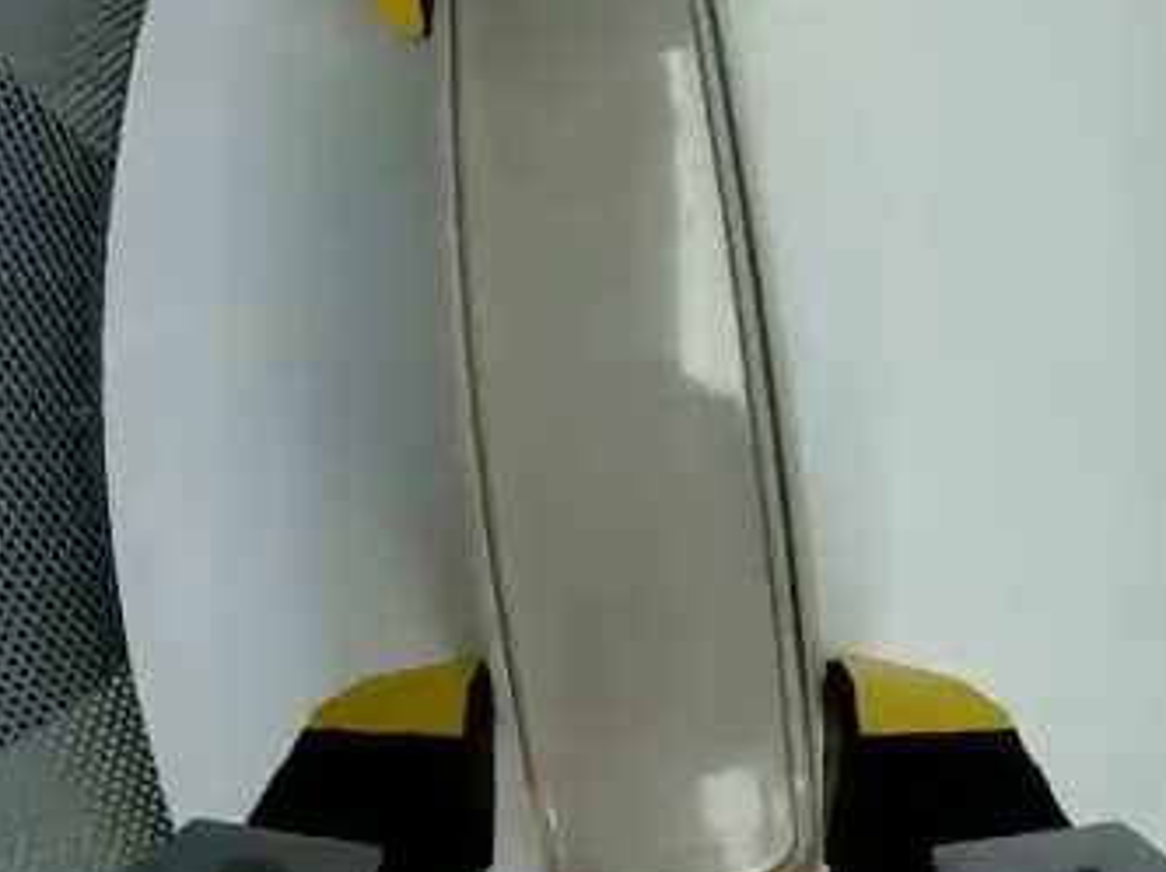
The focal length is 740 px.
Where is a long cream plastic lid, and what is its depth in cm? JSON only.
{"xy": [653, 674], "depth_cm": 12.1}
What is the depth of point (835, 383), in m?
0.128
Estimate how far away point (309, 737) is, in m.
0.075
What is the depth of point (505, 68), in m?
0.135
